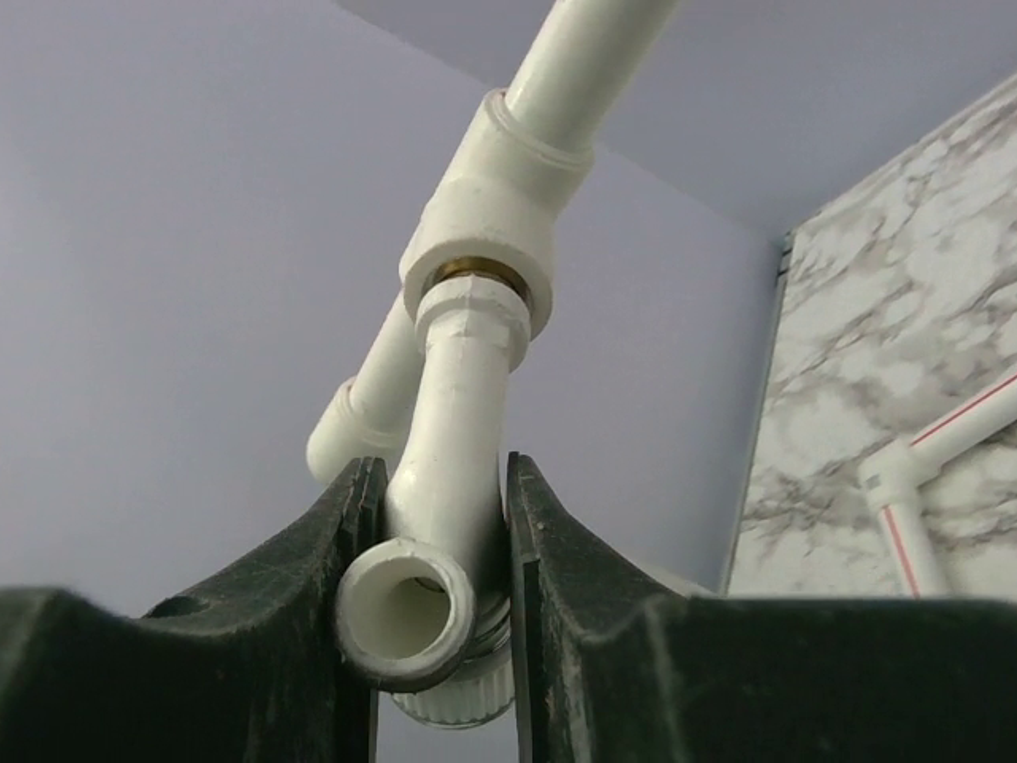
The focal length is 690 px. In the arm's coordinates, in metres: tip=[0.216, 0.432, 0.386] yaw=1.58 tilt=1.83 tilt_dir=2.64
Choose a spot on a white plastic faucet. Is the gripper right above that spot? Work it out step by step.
White plastic faucet: pixel (425, 615)
Spot straight below the gripper: right of the image
Offset right in the image: about -0.003 m
Offset up in the image: about -0.046 m
Image right, in the arm's axes = (cos(yaw), sin(yaw)) = (cos(1.58), sin(1.58)) = (-0.009, 1.000)
Image up, in the arm's axes = (-sin(yaw), cos(yaw)) = (-1.000, -0.009)
Move = offset right * image right + offset up * image up = -0.003 * (-0.009, 1.000) + (-0.046) * (-1.000, -0.009) = (0.046, -0.003) m
Goal = tip + move = (0.216, 0.432) + (0.046, -0.003) = (0.262, 0.429) m
Length of the move = sqrt(0.046^2 + (-0.003)^2) = 0.046 m
Lined up (within 0.02 m)? 0.046 >= 0.02, so no
